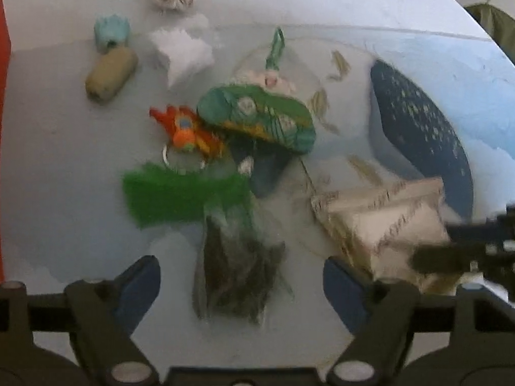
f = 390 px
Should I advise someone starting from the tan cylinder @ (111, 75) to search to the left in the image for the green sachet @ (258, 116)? no
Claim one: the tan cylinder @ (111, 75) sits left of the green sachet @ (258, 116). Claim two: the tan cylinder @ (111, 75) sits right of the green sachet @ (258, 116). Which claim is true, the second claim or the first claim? the first claim
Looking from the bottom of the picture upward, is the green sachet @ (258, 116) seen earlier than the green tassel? no
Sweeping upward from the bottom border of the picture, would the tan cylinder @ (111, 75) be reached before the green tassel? no
